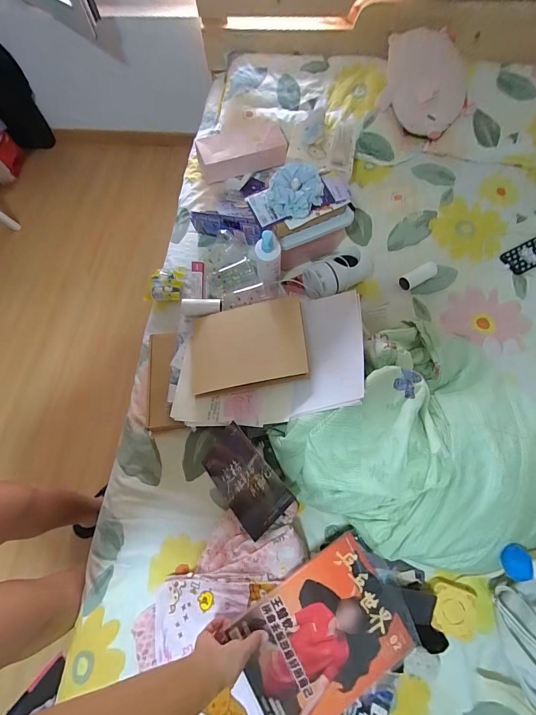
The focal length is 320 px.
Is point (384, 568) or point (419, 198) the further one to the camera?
point (419, 198)

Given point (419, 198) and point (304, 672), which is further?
point (419, 198)

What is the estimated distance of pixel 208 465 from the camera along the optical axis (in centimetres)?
72.9

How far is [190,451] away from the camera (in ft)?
2.479

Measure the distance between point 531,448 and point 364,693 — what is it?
0.525m

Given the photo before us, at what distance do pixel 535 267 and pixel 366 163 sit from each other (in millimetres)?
586

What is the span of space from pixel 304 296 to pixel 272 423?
1.069 feet

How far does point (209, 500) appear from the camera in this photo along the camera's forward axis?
0.715 meters

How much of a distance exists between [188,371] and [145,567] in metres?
0.424

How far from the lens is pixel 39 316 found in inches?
81.03

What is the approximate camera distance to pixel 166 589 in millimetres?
625

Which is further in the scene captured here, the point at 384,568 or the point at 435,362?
the point at 435,362

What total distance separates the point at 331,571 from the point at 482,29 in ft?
5.140

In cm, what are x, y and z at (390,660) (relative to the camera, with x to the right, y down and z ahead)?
(21.6, 53.2, 56.8)

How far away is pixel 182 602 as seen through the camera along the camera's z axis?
61.0 cm

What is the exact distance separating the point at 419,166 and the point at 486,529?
102.2 cm

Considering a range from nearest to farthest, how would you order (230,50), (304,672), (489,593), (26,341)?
1. (304,672)
2. (489,593)
3. (230,50)
4. (26,341)

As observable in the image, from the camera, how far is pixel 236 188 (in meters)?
1.069

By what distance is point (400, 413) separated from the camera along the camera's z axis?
61.0 centimetres

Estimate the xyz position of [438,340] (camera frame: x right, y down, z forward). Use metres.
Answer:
(0.405, -0.041, 0.769)

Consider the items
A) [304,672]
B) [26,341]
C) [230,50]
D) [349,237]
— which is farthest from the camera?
[26,341]

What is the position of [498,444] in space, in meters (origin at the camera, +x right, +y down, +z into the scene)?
(0.424, 0.159, 0.594)

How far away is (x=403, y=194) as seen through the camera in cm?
99.9
